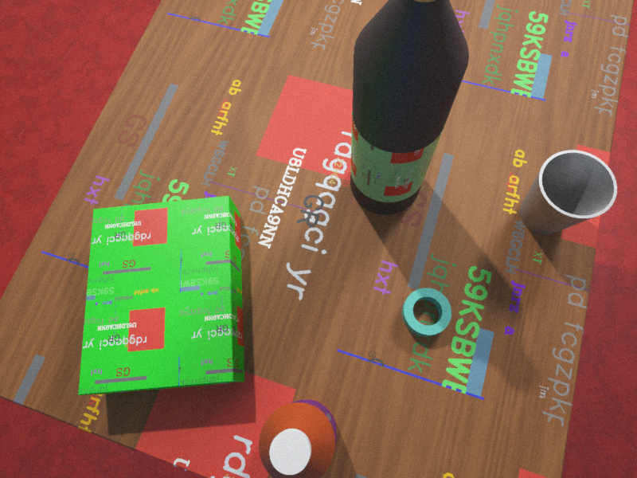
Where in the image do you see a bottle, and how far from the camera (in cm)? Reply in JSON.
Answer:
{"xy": [298, 440], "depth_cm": 33.0}

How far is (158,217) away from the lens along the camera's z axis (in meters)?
0.506

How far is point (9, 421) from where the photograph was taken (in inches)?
46.59

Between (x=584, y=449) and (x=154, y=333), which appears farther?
(x=584, y=449)

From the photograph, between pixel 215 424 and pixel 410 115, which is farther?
pixel 215 424

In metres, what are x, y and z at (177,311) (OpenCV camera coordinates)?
(-0.149, 0.077, 0.471)

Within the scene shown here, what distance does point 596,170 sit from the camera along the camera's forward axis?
1.553 ft

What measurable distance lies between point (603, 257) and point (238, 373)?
1155 millimetres

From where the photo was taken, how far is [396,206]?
0.528 metres

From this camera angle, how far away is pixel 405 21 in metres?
0.294

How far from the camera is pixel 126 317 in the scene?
0.473 meters

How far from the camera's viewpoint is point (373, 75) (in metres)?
0.329

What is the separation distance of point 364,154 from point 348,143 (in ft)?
0.511

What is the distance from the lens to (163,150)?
1.960 feet

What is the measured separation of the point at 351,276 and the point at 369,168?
141mm

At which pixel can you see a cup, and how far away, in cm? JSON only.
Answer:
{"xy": [568, 191], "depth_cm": 51.9}

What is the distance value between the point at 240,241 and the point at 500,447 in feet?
1.203

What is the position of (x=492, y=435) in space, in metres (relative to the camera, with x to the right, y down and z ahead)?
(0.183, 0.206, 0.468)

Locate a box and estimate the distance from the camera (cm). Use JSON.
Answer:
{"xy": [163, 297], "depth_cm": 47.7}

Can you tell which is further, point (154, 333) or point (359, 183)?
point (359, 183)
